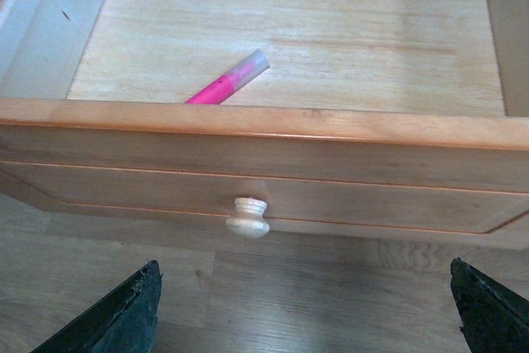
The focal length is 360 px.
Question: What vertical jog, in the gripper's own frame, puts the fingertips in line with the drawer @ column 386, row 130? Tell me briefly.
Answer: It's 0.024 m up.

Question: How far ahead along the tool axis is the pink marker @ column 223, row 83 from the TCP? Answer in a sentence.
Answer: In the pointing direction, the distance still to close between the jaws and the pink marker @ column 223, row 83 is 0.193 m.

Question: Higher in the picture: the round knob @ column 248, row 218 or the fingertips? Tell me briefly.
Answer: In the picture, the round knob @ column 248, row 218 appears higher than the fingertips.

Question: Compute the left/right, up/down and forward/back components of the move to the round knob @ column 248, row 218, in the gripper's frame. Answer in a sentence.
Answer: The gripper should go 0.020 m to the left, 0.040 m down and 0.083 m forward.

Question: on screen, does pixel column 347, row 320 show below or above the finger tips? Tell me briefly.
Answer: Pixel column 347, row 320 appears below the finger tips in the picture.

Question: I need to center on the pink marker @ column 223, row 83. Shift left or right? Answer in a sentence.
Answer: Relative to my fingers, the pink marker @ column 223, row 83 is on my left.

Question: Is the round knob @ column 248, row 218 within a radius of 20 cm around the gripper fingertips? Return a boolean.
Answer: True

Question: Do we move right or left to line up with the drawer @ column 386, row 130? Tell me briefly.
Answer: The drawer @ column 386, row 130 lies to the gripper's right.

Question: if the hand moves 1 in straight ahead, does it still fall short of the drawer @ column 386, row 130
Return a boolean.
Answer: True

